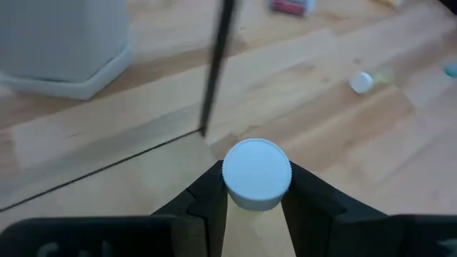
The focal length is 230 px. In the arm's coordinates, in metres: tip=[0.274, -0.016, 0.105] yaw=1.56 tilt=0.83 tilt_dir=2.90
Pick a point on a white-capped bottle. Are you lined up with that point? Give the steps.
White-capped bottle: pixel (256, 173)
Going straight down, the gripper lands at: (252, 170)
Gap right in the picture ≈ -0.007 m
Gap up in the picture ≈ -0.008 m
Picture right, in the arm's axes = (cos(yaw), sin(yaw)) = (cos(1.56), sin(1.56)) = (0.011, 1.000)
Picture up, in the arm's axes = (-sin(yaw), cos(yaw)) = (-1.000, 0.011)
Move = gap right × picture right + gap up × picture up = -0.007 × (0.011, 1.000) + (-0.008) × (-1.000, 0.011) = (0.008, -0.007) m
New position = tip + move = (0.274, -0.016) + (0.008, -0.007) = (0.282, -0.023) m
Distance to move = √(0.008² + (-0.007)²) = 0.011 m
Lined up (within 0.02 m)? 0.011 < 0.02, so yes
